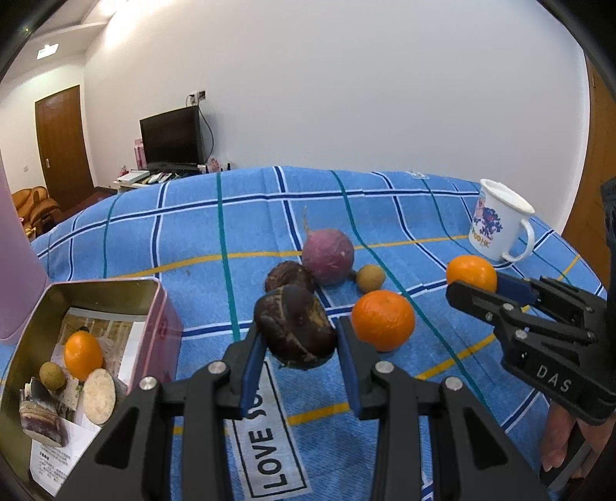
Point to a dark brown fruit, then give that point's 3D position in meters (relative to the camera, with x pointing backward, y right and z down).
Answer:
[294,327], at (-0.095, -0.003, 0.027)

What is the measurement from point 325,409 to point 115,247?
0.270 metres

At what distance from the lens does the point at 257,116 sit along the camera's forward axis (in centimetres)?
122.7

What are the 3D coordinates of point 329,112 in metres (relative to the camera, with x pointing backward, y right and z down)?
(-1.064, 0.148, -0.807)

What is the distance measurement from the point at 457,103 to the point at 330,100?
66.6cm

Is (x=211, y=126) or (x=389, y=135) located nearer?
(x=389, y=135)

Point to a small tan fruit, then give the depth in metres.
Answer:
(369, 277), 0.201 metres

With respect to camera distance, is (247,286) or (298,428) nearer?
(298,428)

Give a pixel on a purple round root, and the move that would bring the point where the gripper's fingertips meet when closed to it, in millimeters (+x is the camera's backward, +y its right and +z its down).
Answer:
(326,256), offset (-60, 20, -41)

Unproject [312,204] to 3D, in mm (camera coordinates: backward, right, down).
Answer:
(-279, 13, -72)

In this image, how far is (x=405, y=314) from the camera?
15.0 cm

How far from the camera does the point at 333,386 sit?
0.449ft

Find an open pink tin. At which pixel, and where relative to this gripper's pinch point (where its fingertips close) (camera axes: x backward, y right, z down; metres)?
(154, 309), offset (0.004, -0.094, -0.006)

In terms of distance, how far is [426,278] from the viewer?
0.225 m

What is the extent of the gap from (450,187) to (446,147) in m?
0.866

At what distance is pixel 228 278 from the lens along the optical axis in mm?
209

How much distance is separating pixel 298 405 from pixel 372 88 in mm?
1285

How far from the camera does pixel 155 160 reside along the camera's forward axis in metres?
1.593

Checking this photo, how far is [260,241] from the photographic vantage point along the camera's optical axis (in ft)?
0.803

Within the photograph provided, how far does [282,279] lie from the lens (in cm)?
18.3

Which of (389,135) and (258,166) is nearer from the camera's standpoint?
(389,135)
